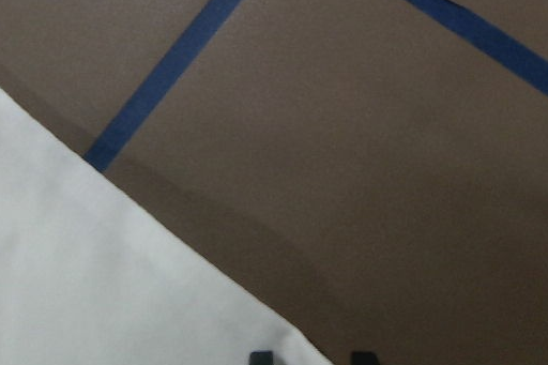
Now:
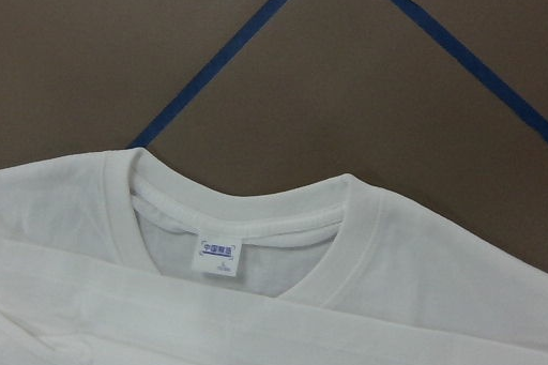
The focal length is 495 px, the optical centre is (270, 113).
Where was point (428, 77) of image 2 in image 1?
[507, 141]
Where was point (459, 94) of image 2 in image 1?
out of view
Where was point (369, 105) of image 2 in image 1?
[400, 207]
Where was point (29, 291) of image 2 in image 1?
out of view
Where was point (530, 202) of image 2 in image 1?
out of view
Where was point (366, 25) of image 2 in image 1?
[372, 54]
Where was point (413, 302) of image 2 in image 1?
out of view
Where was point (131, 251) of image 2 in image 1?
out of view
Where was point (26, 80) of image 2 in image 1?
out of view
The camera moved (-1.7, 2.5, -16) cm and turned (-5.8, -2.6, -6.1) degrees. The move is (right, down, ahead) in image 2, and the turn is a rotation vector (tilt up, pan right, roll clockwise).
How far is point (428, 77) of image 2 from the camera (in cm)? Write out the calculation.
Same point in image 1: (507, 141)
Lens distortion: small
Without the rotation = (507, 141) rotated by (5.8, 2.6, 6.1) degrees = (533, 118)
Parallax in x = 533 - 428 = 105 px
Pixels from centre = 533 - 270 = 263 px
Depth = (focal length * move right - pixels from centre * move ahead) / parallax = (495 * (-1.7) - 263 * (-16)) / 105 = (-841.5 - (-4208)) / 105 = 3366.5 / 105 = 32.1 cm
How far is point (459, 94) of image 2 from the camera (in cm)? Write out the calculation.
Same point in image 1: out of view, so can't triangulate
Depth ~ 31.6 cm
